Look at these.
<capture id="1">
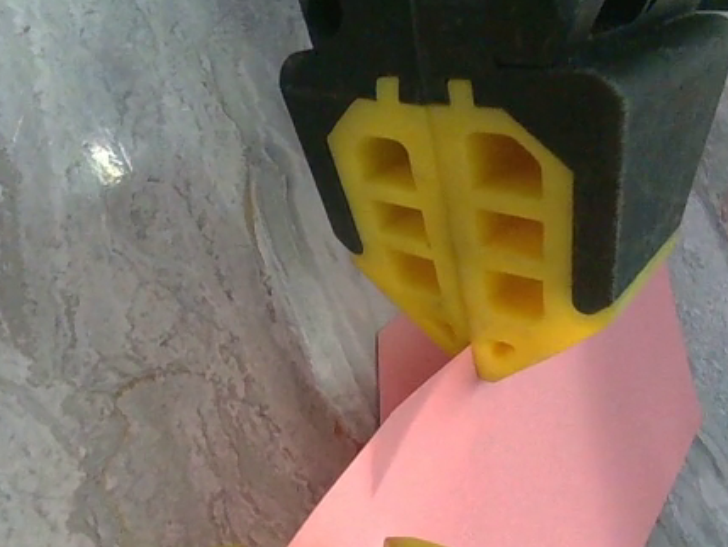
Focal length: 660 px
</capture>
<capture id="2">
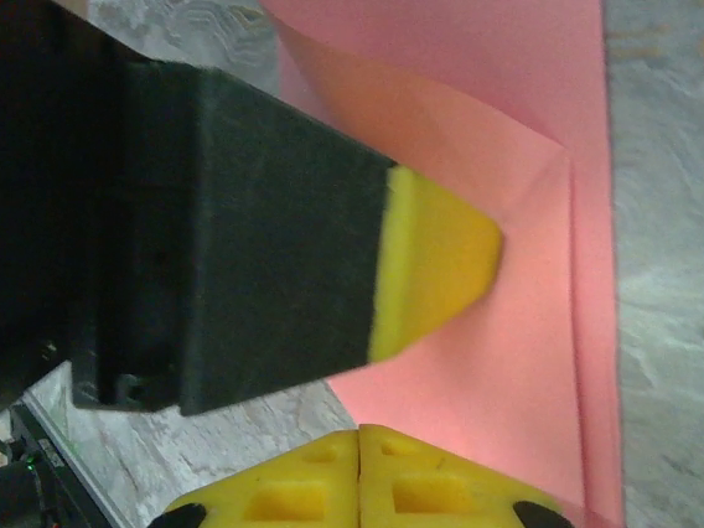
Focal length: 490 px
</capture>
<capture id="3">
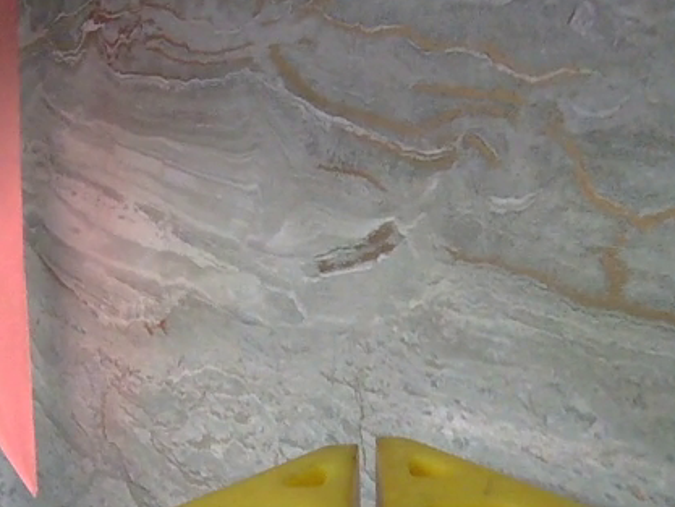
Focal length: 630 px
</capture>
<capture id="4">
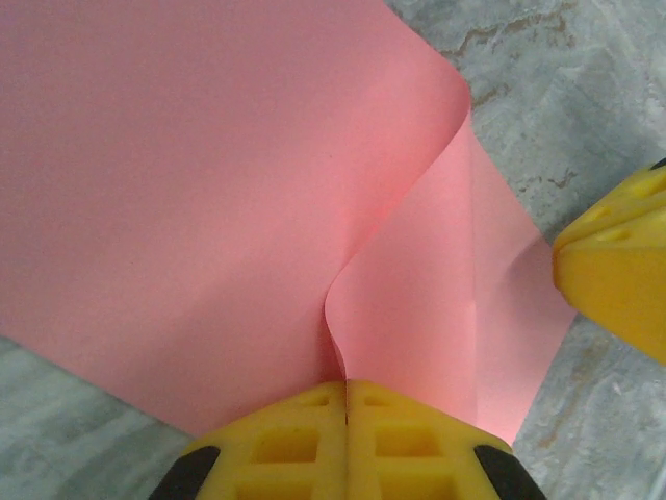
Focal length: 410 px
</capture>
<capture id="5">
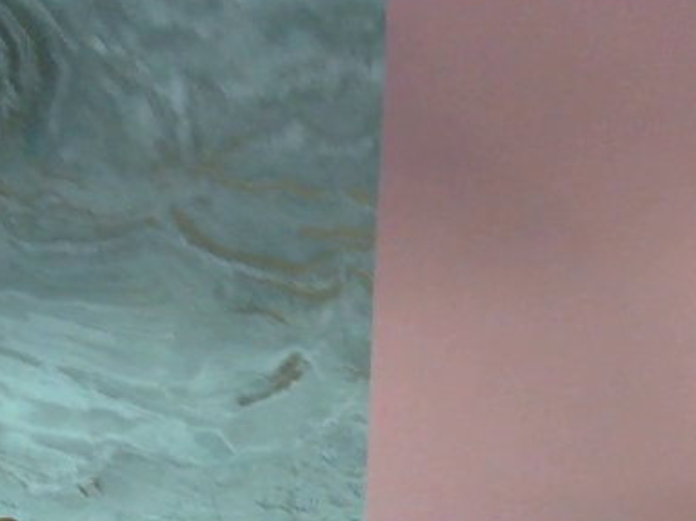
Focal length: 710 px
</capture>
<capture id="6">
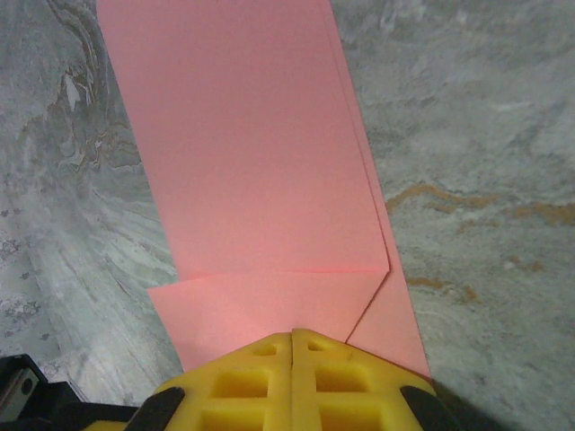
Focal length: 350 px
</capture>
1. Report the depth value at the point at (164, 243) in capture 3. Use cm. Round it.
18 cm
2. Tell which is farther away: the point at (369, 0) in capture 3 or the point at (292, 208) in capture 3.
The point at (292, 208) in capture 3
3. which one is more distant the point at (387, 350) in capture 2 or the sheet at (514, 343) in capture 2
The sheet at (514, 343) in capture 2
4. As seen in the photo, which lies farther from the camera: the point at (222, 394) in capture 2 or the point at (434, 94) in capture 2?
The point at (434, 94) in capture 2
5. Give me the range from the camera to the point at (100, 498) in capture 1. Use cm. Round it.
12 cm
